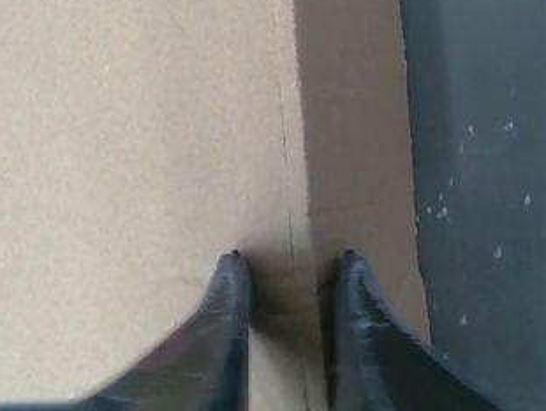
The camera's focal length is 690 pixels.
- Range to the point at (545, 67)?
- I'd estimate 16.8 centimeters.
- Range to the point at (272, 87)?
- I'd estimate 13.5 centimeters.
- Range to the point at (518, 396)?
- I'd estimate 17.7 centimeters.
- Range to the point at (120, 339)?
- I'd estimate 16.3 centimeters.
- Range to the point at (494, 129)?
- I'd estimate 17.6 centimeters.
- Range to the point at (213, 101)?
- I'd estimate 14.3 centimeters.
